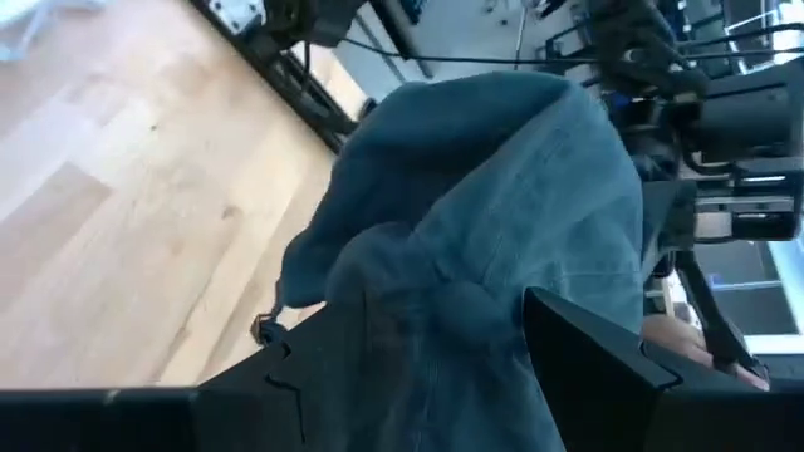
alignment offset from the gripper's centerline to the cloth at (x=481, y=206) (cm) = right 1.0; up 2.5
camera depth of the cloth at (x=481, y=206) (cm) = 10.6
